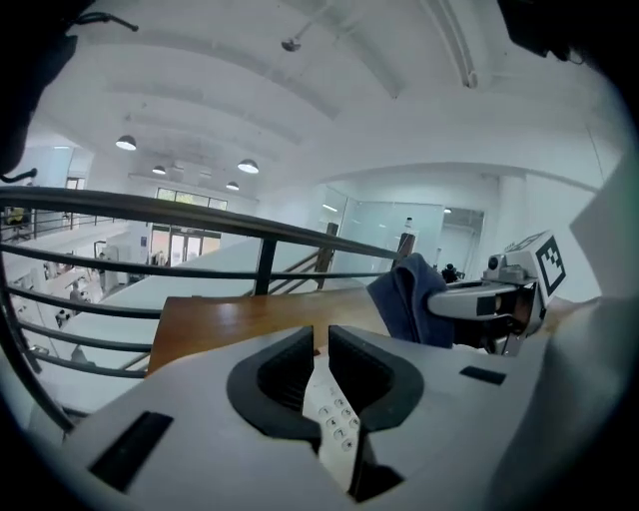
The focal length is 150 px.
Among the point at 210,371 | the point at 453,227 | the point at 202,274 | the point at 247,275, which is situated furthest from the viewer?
the point at 453,227

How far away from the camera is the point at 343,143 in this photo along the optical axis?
340.3 centimetres

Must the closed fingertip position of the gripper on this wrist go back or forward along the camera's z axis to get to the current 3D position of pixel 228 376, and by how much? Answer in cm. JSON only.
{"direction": "back", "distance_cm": 6.4}

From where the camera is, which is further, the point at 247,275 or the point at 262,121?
the point at 262,121

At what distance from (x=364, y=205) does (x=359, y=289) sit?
562.4cm

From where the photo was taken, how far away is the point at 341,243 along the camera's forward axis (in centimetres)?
90.6

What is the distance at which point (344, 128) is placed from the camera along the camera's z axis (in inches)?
132.79

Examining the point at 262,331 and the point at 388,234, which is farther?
the point at 388,234

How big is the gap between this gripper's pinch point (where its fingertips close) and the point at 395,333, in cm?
9.9

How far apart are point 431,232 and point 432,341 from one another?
207.93 inches

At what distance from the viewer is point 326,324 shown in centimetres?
50.4

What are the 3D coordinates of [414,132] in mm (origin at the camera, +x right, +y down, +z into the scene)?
(1765, -2350, 2116)

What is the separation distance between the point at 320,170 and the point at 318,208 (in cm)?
126.7

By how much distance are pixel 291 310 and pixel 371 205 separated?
5.986m

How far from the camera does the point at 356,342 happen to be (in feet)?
0.271

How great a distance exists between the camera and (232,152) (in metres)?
4.597

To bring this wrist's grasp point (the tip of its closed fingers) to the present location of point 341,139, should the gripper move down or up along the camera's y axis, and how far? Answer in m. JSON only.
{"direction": "up", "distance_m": 3.188}

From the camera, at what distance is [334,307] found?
0.653 m

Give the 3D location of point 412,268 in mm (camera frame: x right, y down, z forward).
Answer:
(100, 15, 151)

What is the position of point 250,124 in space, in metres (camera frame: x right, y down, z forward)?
(-2.347, -4.284, 3.703)

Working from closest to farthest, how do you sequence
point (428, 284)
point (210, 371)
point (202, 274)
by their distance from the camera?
point (210, 371)
point (428, 284)
point (202, 274)

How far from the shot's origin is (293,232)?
68.0cm

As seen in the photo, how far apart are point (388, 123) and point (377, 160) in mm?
969

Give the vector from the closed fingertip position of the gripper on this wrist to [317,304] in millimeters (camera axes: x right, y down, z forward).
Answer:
(-30, 164, 528)

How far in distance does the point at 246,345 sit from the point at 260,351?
11mm

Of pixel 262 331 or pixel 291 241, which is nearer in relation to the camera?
pixel 262 331

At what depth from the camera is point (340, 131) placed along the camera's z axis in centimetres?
347.4
